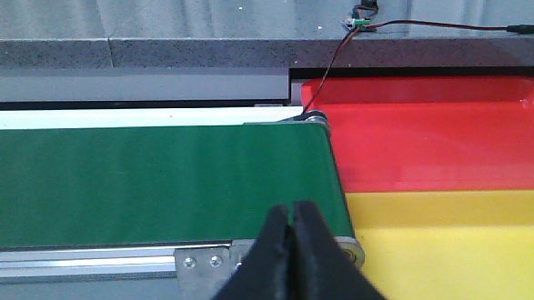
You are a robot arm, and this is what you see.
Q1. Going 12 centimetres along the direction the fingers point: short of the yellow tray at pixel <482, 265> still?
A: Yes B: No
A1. A: Yes

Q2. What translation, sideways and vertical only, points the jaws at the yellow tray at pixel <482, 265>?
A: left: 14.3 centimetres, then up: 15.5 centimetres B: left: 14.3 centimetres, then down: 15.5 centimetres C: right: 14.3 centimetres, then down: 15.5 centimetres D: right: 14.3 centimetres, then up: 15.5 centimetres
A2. C: right: 14.3 centimetres, then down: 15.5 centimetres

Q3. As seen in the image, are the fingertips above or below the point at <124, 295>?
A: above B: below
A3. A: above

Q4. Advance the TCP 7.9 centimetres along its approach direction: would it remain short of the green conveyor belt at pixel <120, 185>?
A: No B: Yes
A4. B: Yes

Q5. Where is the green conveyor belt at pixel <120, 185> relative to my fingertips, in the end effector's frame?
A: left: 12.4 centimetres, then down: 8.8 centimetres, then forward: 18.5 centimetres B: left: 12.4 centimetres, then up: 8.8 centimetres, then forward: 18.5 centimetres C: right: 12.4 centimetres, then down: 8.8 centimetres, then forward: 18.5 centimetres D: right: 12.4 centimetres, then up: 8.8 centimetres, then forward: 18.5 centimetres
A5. A: left: 12.4 centimetres, then down: 8.8 centimetres, then forward: 18.5 centimetres

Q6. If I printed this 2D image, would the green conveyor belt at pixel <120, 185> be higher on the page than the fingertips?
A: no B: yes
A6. B: yes

